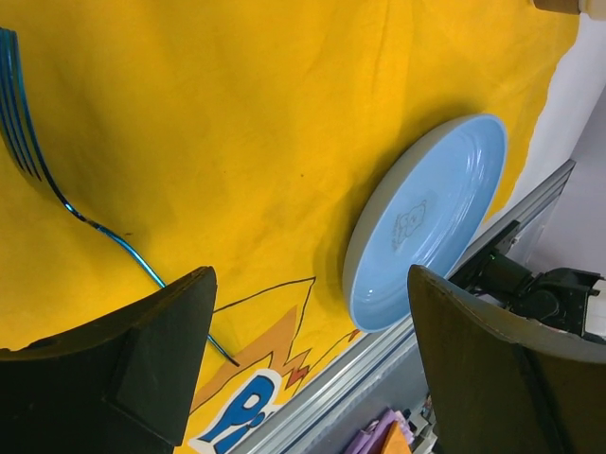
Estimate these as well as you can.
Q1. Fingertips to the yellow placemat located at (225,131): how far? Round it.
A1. 7 centimeters

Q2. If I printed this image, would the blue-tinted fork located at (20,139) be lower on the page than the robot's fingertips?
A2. no

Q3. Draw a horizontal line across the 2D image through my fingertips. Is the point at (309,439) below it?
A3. yes

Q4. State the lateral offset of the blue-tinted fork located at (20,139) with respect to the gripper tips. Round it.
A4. left 9 centimeters

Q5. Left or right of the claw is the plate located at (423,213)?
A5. right

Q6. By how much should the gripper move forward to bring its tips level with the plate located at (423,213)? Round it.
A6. 14 centimeters

